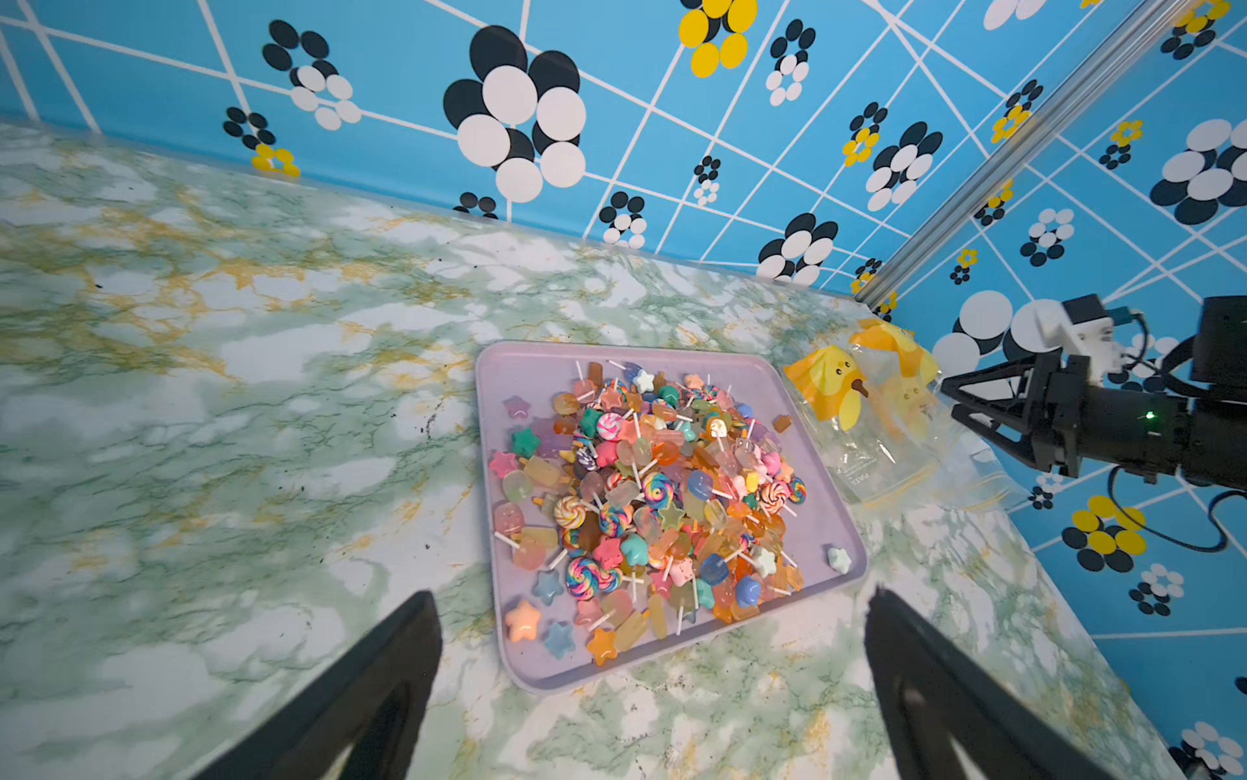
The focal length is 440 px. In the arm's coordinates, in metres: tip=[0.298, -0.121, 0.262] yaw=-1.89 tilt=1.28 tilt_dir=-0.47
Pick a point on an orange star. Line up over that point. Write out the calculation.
Orange star: at (599, 645)
Going straight down, the gripper lands at: (461, 745)
Offset right in the picture ≈ 0.081 m
Offset up in the picture ≈ 0.054 m
Picture right, in the arm's axes = (cos(yaw), sin(yaw)) = (cos(-1.89), sin(-1.89)) = (-0.314, -0.949)
Picture up, in the arm's axes = (-sin(yaw), cos(yaw)) = (0.949, -0.314)
Move = offset right × picture right + offset up × picture up = 0.081 × (-0.314, -0.949) + 0.054 × (0.949, -0.314) = (0.026, -0.094) m
Target = tip + move = (0.298, -0.121) + (0.026, -0.094) = (0.324, -0.215) m
Distance to move = √(0.026² + (-0.094)²) = 0.098 m
Lined up before the move (within 0.02 m)? 0.098 ≥ 0.02, so no
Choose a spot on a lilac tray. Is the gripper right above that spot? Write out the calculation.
Lilac tray: at (530, 369)
Going straight down, the gripper lands at: (461, 745)
Offset right in the picture ≈ -0.011 m, ignoring height (the point only appears right of the landing spot because of the viewpoint)
Offset up in the picture ≈ 0.269 m
Picture right, in the arm's axes = (cos(yaw), sin(yaw)) = (cos(-1.89), sin(-1.89)) = (-0.314, -0.949)
Picture up, in the arm's axes = (-sin(yaw), cos(yaw)) = (0.949, -0.314)
Move = offset right × picture right + offset up × picture up = -0.011 × (-0.314, -0.949) + 0.269 × (0.949, -0.314) = (0.259, -0.074) m
Target = tip + move = (0.298, -0.121) + (0.259, -0.074) = (0.557, -0.195) m
Distance to move = √(0.259² + (-0.074)²) = 0.269 m
Lined up (within 0.02 m)? 0.269 ≥ 0.02, so no
